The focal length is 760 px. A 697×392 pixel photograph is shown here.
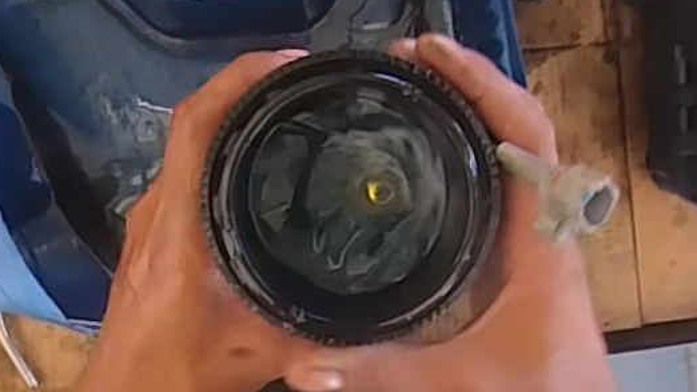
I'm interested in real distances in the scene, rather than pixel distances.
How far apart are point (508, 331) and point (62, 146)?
1.089ft

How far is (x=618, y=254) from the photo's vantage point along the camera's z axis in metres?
0.511

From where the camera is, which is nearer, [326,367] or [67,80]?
[326,367]

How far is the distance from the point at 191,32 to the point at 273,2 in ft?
0.178

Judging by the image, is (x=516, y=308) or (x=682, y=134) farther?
(x=682, y=134)

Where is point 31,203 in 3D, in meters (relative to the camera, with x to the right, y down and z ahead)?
(-0.187, 0.004, 0.446)

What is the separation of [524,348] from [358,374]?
0.062m

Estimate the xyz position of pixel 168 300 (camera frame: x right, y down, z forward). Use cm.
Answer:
(-6.7, 3.9, 28.4)

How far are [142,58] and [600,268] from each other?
0.329m

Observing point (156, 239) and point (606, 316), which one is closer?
point (156, 239)

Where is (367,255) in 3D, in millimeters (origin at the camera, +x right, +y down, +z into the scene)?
(7, 22, 283)

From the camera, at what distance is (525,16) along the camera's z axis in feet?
1.624

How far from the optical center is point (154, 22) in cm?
46.1

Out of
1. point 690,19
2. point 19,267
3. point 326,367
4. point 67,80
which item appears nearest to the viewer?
point 326,367

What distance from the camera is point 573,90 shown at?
499 mm

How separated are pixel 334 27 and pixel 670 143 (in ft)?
0.715

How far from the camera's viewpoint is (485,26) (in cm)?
41.6

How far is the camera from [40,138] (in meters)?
0.481

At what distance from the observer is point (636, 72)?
1.644ft

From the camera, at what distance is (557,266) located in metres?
0.272

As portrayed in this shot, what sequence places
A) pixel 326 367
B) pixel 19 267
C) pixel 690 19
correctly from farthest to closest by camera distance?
1. pixel 690 19
2. pixel 19 267
3. pixel 326 367

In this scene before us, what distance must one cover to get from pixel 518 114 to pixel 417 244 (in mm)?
61

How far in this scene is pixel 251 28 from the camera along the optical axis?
1.568 feet
